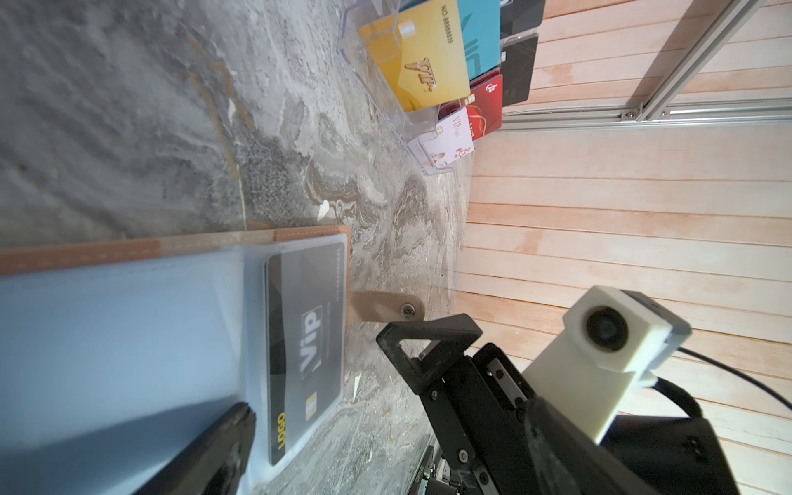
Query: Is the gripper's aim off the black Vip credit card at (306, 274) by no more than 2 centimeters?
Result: no
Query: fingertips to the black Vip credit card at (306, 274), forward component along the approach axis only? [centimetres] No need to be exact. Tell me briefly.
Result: The black Vip credit card at (306, 274) is 5 centimeters ahead.
